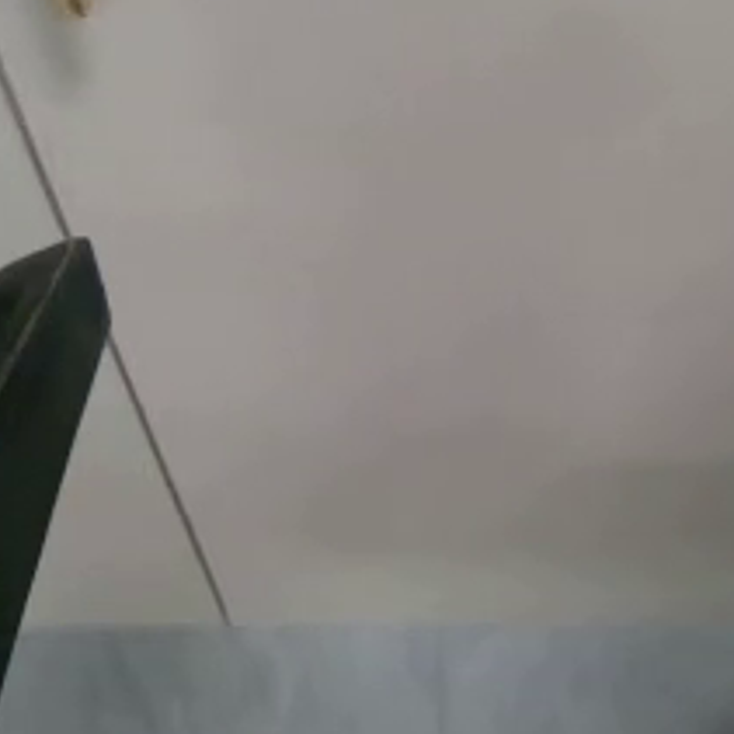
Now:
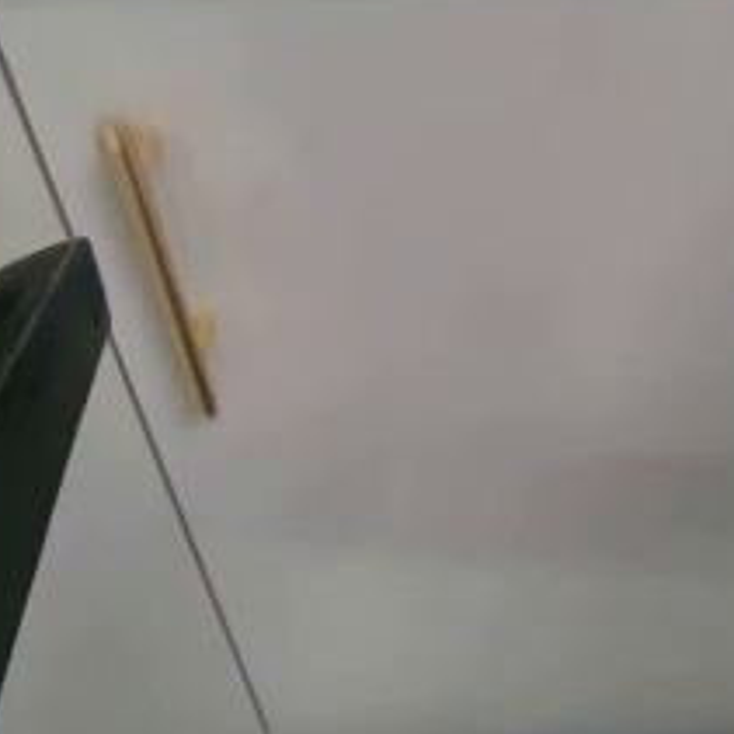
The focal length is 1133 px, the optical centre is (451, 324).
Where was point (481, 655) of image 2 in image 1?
[483, 473]
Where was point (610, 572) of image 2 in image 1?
[653, 331]
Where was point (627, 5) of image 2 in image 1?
out of view
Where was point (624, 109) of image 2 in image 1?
out of view
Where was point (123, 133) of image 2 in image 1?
out of view
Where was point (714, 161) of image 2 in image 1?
out of view
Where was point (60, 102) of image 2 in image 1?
out of view
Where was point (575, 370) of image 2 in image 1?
out of view
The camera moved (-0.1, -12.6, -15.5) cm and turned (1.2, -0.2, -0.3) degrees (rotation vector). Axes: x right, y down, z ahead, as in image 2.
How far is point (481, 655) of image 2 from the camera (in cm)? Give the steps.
In image 1: (483, 473)
Lens distortion: small
Corrected for the turn = (483, 473) rotated by (-1.2, 0.2, 0.3) degrees = (486, 497)
Disparity in y = 497 - 655 = -158 px
Pixels from centre = 497 - 324 = 173 px
Depth = (focal length * move down - pixels from centre * move ahead) / disparity = (1133 * (-12.6) - 173 * (-15.5)) / (-158) = (-14275.8 - (-2681.5)) / (-158) = -11594.3 / (-158) = 73.4 cm
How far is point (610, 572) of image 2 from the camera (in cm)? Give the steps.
In image 1: (653, 331)
Lens distortion: small
Corrected for the turn = (653, 331) rotated by (-1.2, 0.2, 0.3) degrees = (657, 356)
Disparity in y = 356 - 572 = -216 px
Pixels from centre = 356 - 324 = 32 px
Depth = (focal length * move down - pixels from centre * move ahead) / disparity = (1133 * (-12.6) - 32 * (-15.5)) / (-216) = (-14275.8 - (-496)) / (-216) = -13779.8 / (-216) = 63.8 cm
